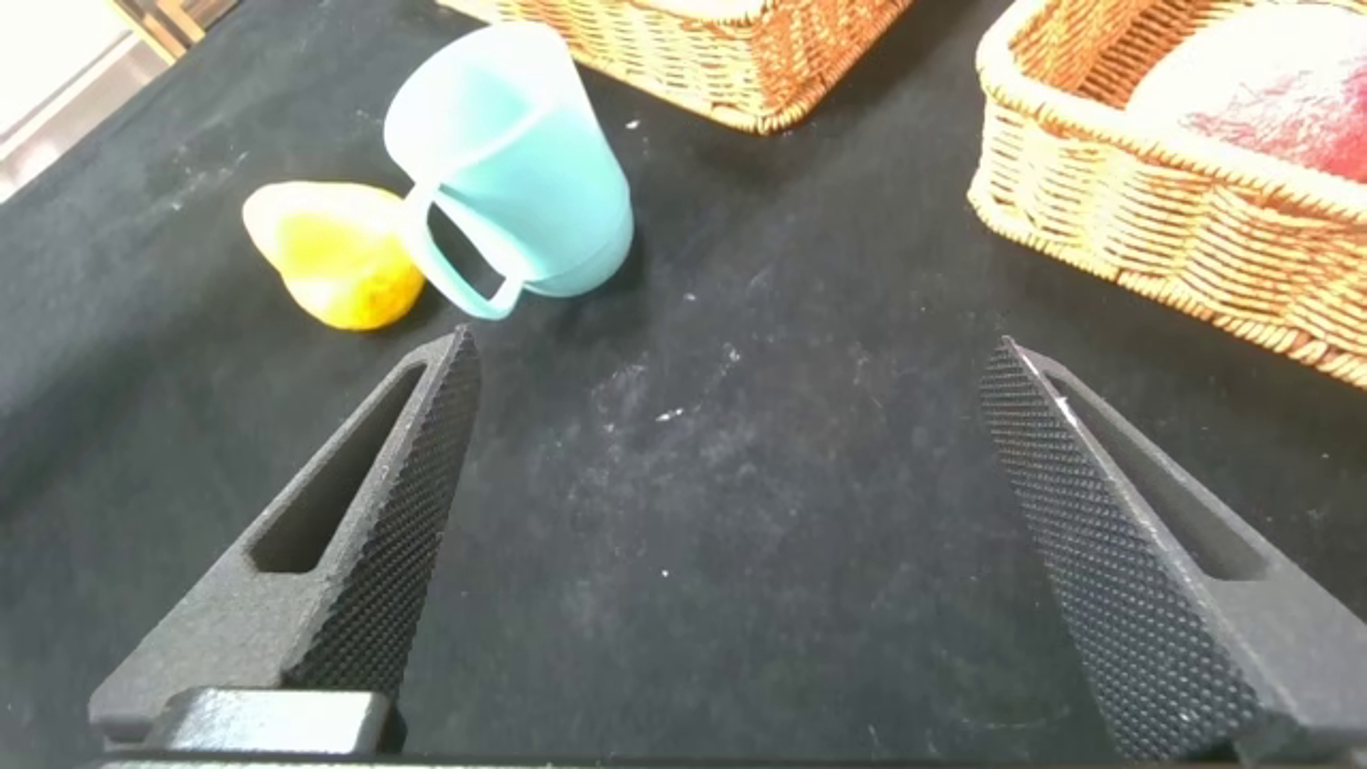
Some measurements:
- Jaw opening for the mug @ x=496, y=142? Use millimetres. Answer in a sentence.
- The span of the mug @ x=496, y=142 from edge to edge is 85 millimetres.
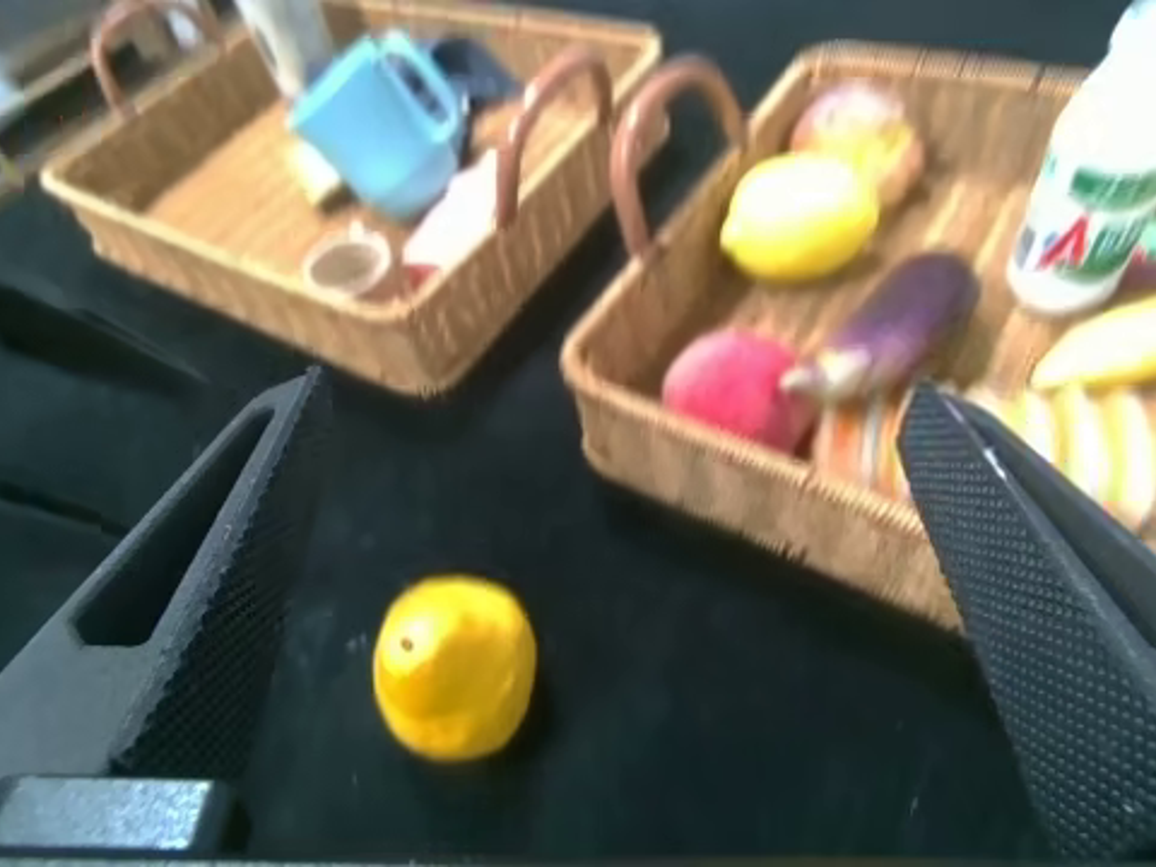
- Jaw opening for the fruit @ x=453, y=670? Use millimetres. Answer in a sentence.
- The span of the fruit @ x=453, y=670 from edge to edge is 67 millimetres.
